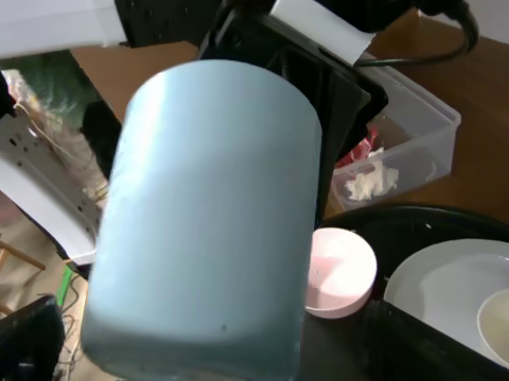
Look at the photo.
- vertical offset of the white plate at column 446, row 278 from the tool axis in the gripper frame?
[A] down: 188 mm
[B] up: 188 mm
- [A]
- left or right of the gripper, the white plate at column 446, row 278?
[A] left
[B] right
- [B]
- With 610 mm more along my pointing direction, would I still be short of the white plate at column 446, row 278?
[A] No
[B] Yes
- [A]
